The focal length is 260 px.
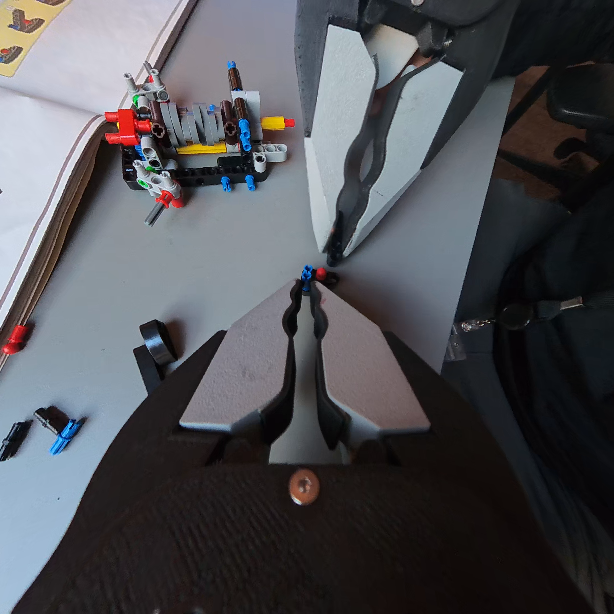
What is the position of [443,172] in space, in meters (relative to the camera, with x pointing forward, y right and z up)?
(0.204, 0.108, 0.106)

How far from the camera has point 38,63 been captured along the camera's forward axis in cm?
17.9

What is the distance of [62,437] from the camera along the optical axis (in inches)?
4.81

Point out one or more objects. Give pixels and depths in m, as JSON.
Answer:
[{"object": "blue pin", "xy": [307, 273], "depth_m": 0.154}, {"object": "open instruction booklet", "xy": [50, 133], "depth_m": 0.154}, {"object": "half-built model", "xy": [196, 139], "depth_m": 0.159}, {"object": "red pin", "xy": [15, 339], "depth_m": 0.131}]

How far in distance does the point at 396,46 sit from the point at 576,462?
332 millimetres

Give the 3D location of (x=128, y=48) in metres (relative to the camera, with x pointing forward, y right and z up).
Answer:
(0.193, -0.134, 0.194)

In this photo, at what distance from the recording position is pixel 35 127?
0.155 meters

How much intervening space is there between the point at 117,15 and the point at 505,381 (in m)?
0.472

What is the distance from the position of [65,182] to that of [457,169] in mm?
267

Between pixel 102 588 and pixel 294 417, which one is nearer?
pixel 102 588

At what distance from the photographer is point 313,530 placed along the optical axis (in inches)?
1.75

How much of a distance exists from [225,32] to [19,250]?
233mm

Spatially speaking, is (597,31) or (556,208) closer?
(597,31)

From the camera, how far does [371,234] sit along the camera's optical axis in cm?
18.1

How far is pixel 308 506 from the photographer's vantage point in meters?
0.048

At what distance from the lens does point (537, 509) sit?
0.781ft

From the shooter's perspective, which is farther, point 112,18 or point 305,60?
point 112,18

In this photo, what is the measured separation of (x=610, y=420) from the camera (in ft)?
0.620
